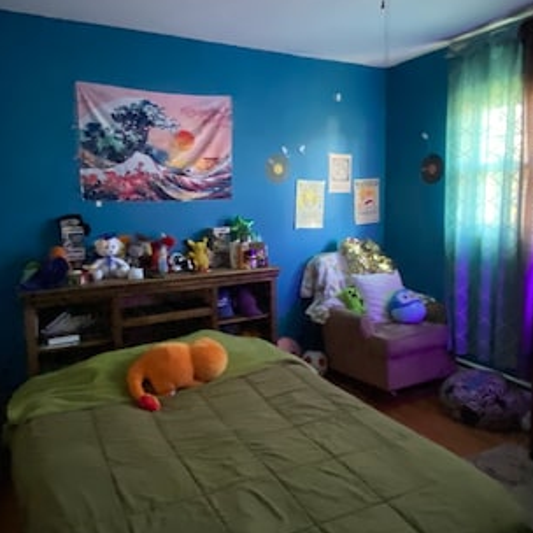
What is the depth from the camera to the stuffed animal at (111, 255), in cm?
274.0
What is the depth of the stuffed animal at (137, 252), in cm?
288.5
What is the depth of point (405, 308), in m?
3.22
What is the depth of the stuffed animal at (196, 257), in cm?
303.5
